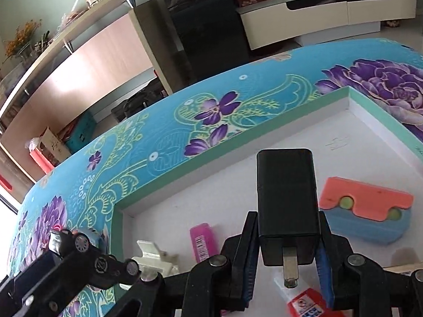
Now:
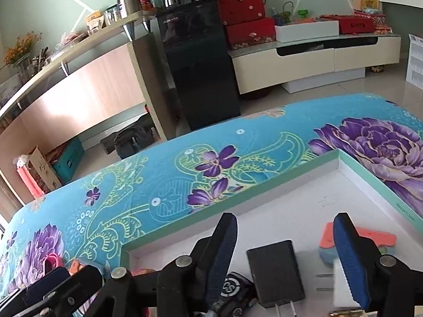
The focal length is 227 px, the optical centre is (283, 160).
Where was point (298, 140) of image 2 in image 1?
[305, 81]
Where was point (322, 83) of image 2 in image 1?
[336, 37]
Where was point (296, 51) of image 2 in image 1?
[307, 4]
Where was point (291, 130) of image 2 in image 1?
[298, 72]
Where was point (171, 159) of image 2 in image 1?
[171, 112]
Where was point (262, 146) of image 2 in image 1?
[265, 90]
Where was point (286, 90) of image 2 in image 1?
[299, 45]
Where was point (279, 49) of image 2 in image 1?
[289, 3]
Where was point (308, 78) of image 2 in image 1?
[321, 32]
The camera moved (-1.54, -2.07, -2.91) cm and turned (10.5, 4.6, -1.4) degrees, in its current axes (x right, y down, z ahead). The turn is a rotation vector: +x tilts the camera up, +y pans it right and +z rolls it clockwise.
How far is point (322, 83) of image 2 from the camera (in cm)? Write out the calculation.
In image 1: (336, 37)
Lens distortion: too large to triangulate
Depth ≈ 148.8 cm
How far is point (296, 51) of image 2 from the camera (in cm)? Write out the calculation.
In image 1: (307, 4)
Lens distortion: too large to triangulate
Depth ≈ 124.9 cm
